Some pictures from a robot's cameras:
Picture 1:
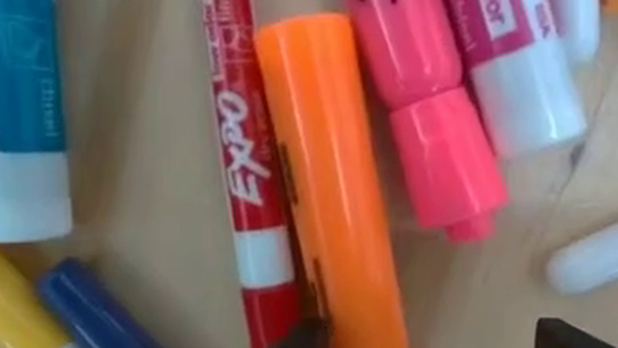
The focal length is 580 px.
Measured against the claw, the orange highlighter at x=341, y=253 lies left.
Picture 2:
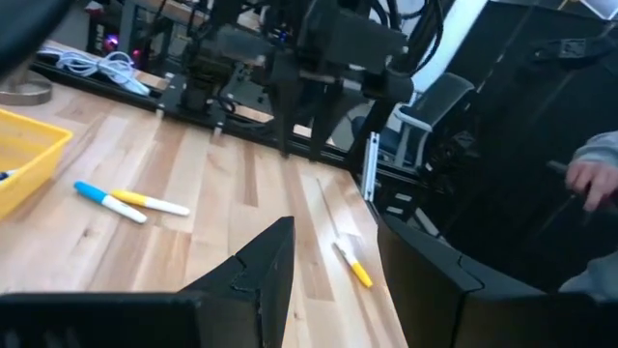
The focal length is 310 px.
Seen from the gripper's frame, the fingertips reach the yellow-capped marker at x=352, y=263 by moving 49 millimetres to the right, 214 millimetres down and 283 millimetres forward.
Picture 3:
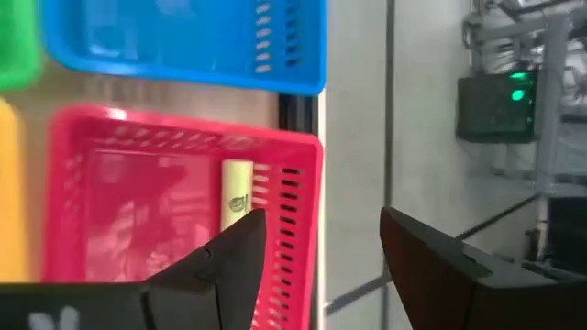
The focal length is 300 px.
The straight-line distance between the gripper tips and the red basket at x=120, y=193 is 104 millimetres.
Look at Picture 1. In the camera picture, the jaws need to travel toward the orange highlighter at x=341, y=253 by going up.
